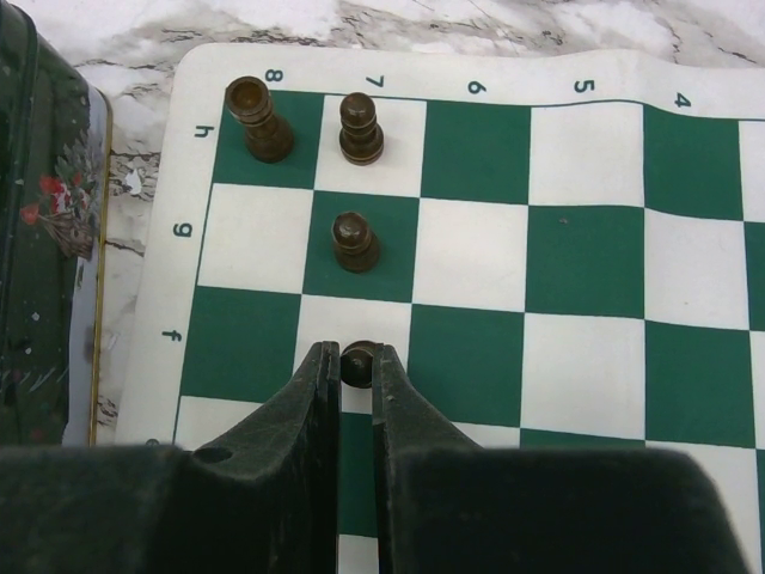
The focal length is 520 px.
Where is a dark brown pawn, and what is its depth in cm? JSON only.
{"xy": [354, 362], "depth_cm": 15.2}
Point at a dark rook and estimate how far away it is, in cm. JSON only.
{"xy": [259, 117], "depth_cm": 16.0}
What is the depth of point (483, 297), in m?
0.17
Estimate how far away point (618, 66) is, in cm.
17.8
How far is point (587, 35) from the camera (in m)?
0.19
